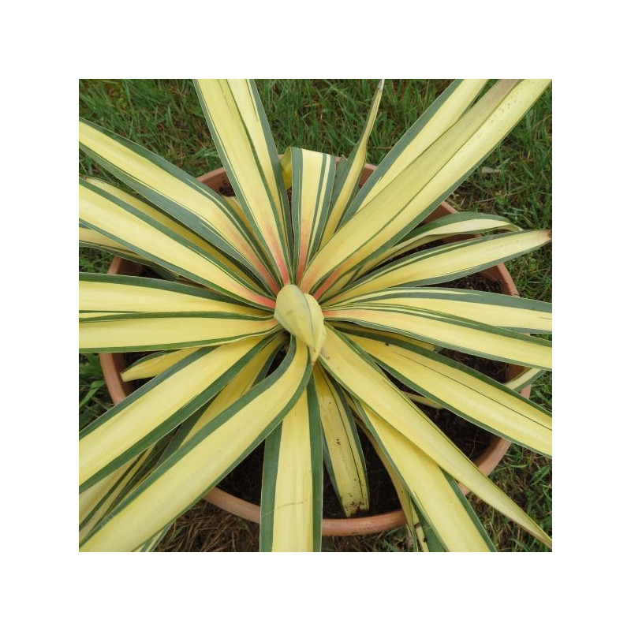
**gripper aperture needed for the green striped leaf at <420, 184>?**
5.3 centimetres

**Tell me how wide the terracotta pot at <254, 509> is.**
38.2 centimetres

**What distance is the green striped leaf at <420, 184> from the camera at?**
57.1 centimetres

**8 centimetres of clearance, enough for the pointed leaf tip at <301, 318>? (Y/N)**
Y

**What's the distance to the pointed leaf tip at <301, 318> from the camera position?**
52.8 centimetres

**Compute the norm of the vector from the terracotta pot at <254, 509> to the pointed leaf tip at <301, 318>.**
19.0 centimetres

